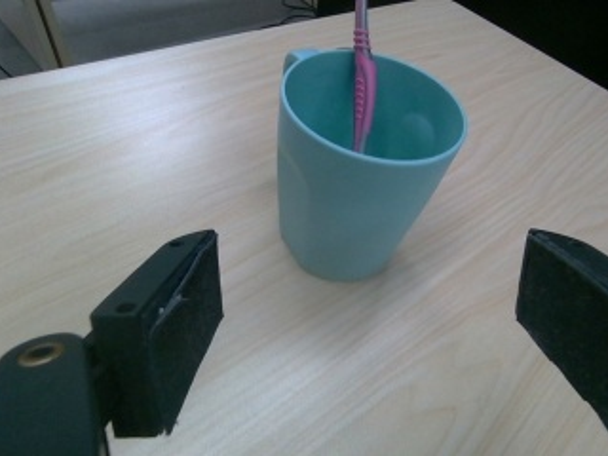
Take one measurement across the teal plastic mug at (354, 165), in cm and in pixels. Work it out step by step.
True size ≈ 7.7 cm
Edge pixels: (277, 162), (446, 169)
Apparent size = sqrt((446 - 277)^2 + (169 - 162)^2) = 169 px
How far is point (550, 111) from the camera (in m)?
0.414
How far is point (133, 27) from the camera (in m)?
1.617
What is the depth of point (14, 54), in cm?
137.1
